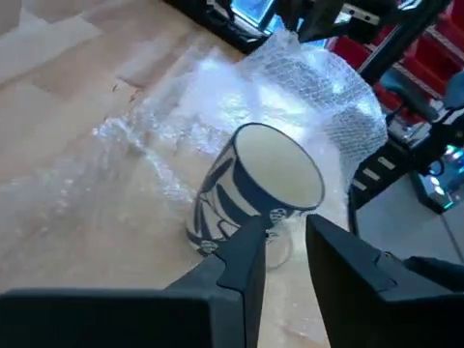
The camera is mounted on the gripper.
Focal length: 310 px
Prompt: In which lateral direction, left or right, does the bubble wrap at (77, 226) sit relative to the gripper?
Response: left

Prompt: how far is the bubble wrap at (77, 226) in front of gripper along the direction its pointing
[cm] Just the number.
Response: 10.5

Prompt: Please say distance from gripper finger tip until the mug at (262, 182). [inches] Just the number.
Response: 3.7

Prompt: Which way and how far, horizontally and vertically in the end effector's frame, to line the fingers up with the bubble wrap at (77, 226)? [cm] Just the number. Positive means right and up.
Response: [-13.6, -5.6]

